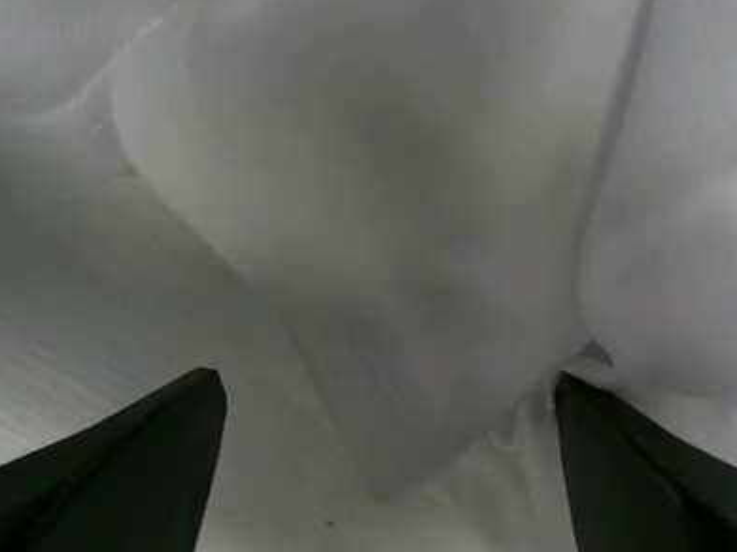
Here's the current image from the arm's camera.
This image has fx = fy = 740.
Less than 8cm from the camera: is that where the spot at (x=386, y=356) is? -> No
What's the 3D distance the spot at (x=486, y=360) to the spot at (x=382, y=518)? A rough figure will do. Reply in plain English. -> About 6cm apart.
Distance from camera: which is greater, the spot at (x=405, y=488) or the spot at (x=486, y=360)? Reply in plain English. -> The more distant is the spot at (x=405, y=488).
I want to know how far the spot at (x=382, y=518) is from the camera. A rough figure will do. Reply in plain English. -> I'd say 18cm.
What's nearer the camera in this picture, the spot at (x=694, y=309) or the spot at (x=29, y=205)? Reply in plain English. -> I'd say the spot at (x=694, y=309).
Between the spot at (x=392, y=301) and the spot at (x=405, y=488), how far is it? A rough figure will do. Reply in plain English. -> Around 5cm, point to point.
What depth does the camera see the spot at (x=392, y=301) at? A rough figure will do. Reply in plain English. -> Around 15cm.
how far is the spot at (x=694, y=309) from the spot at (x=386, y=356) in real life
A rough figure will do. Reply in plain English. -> About 6cm.
